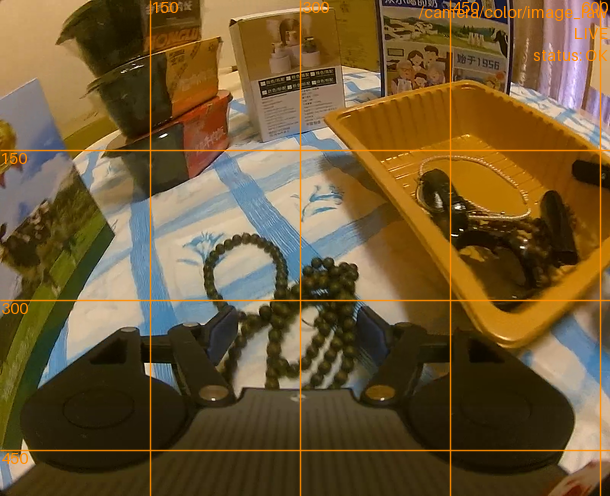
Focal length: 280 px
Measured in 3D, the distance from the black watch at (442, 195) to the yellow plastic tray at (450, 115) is 16.7 centimeters.
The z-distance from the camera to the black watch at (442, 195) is 19.0 centimeters.
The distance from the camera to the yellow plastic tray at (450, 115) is 28.1 centimeters.
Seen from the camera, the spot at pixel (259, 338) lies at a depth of 16.7 centimeters.
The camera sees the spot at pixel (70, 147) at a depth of 54.5 centimeters.
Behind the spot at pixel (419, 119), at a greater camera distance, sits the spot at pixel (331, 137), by 8.0 centimeters.
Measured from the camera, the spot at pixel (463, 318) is 15.4 centimeters away.
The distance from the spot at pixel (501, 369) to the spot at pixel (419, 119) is 29.4 centimeters.
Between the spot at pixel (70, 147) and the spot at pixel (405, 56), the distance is 79.5 centimeters.
